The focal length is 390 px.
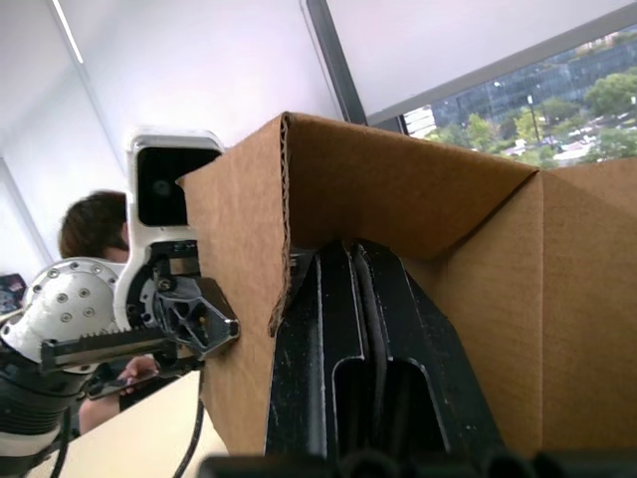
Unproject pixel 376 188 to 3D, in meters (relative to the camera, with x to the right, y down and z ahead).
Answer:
(0.012, -0.010, 0.085)

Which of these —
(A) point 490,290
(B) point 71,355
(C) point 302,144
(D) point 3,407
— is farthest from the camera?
(D) point 3,407

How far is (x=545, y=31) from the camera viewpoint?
694 millimetres

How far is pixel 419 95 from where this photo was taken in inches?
34.84

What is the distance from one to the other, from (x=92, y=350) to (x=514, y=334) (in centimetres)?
15.6

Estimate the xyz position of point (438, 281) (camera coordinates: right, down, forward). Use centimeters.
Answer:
(3.6, 1.4, 11.9)

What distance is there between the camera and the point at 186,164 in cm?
18.9

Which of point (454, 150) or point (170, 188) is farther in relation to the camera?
point (170, 188)

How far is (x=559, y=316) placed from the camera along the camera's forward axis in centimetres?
9.1

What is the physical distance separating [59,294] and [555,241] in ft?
0.853

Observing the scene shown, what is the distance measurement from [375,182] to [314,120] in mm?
22

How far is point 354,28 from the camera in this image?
3.021 feet

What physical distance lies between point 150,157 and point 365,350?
6.19 inches

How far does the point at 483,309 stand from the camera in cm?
10.4

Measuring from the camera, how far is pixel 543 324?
9.1 cm

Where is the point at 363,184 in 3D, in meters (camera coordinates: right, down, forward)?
(0.009, -0.011, 0.083)

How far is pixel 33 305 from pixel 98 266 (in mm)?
41

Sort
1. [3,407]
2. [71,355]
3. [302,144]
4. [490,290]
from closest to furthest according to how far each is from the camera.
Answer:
[302,144]
[490,290]
[71,355]
[3,407]

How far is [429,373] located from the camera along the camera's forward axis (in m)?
0.058

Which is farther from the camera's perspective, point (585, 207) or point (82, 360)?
point (82, 360)

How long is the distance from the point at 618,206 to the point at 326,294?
6.9cm

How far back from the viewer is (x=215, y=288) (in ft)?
0.422

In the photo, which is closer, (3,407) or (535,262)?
(535,262)
